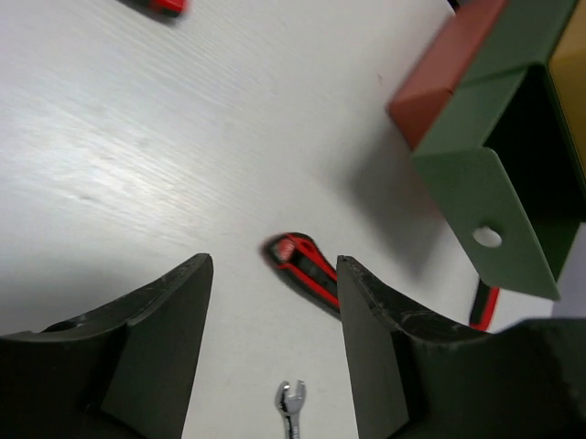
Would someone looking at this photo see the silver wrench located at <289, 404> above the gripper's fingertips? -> No.
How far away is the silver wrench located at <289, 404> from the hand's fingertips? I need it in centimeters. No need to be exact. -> 22 centimeters.
